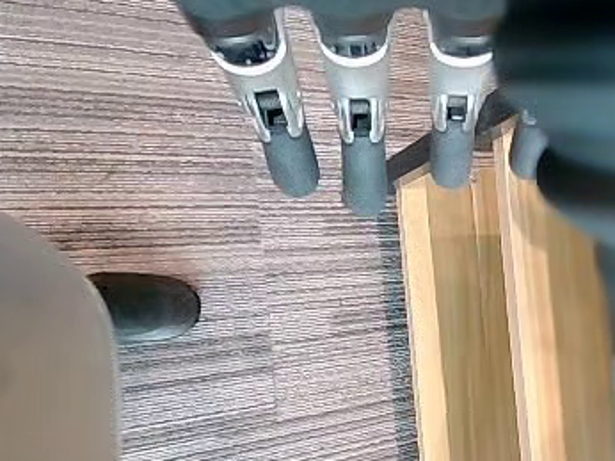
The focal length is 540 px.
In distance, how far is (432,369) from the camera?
0.520 metres

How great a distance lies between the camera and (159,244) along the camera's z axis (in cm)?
55.4

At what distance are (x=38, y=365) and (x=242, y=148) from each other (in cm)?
45.7

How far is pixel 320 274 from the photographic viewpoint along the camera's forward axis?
0.602 metres

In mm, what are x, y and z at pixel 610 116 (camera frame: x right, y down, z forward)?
(29, -11, 49)

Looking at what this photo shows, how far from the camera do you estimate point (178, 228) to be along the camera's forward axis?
1.842 ft

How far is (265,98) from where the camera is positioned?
0.140 metres

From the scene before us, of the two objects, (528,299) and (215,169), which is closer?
(528,299)

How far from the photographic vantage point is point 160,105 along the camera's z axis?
571mm

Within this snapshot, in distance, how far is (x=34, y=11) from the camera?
1.802 ft

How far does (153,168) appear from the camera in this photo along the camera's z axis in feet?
1.842

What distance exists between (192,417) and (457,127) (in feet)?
1.559

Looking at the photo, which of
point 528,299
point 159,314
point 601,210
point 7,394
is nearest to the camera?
point 601,210

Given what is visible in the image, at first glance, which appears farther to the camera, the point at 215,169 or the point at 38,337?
the point at 215,169

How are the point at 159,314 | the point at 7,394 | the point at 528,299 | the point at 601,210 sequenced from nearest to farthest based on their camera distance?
the point at 601,210
the point at 7,394
the point at 528,299
the point at 159,314

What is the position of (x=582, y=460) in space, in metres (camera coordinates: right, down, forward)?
(0.191, 0.159, 0.340)

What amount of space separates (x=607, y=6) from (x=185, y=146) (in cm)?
54.9

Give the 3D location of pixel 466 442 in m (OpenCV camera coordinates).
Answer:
(0.161, 0.214, 0.511)

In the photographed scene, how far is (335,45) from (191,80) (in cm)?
49.5

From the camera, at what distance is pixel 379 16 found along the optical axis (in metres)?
0.106

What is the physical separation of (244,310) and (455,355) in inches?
8.85

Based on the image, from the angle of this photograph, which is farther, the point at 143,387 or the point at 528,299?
the point at 143,387

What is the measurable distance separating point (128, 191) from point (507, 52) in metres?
0.530
